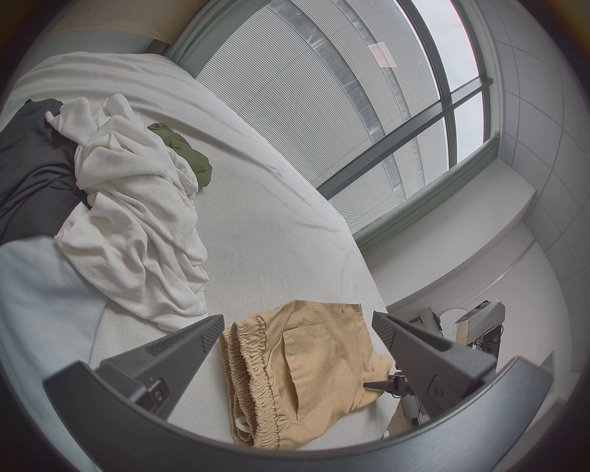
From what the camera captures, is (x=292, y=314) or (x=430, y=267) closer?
(x=292, y=314)

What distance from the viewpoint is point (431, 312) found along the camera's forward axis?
1.556m

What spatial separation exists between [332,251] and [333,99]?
1082mm

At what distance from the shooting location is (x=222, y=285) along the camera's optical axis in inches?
7.96

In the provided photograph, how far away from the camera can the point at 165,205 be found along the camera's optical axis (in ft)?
0.428

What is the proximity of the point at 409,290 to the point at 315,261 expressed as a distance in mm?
1790

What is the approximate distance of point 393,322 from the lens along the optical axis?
0.236ft

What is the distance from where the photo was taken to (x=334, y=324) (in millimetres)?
322

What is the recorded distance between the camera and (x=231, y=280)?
0.721 feet

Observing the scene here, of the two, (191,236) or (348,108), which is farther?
(348,108)

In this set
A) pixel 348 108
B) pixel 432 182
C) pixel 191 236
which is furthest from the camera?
pixel 432 182

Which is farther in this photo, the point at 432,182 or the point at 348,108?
the point at 432,182

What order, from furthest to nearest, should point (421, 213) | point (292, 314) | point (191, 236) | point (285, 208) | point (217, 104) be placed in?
point (421, 213), point (217, 104), point (285, 208), point (292, 314), point (191, 236)

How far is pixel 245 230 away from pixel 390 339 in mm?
284

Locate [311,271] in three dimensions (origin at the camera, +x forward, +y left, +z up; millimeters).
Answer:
(417, -45, -93)

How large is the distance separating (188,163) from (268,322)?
25.7 centimetres

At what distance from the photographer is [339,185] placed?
135.6 centimetres

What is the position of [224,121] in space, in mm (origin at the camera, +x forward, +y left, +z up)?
(499, 265, 436)

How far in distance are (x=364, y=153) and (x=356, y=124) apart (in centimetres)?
28.1

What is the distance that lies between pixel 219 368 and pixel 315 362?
0.452ft

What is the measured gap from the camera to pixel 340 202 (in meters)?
1.528

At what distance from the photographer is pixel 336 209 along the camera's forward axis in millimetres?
1565

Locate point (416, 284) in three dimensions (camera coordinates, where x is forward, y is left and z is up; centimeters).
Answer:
(153.6, -143.5, -56.7)
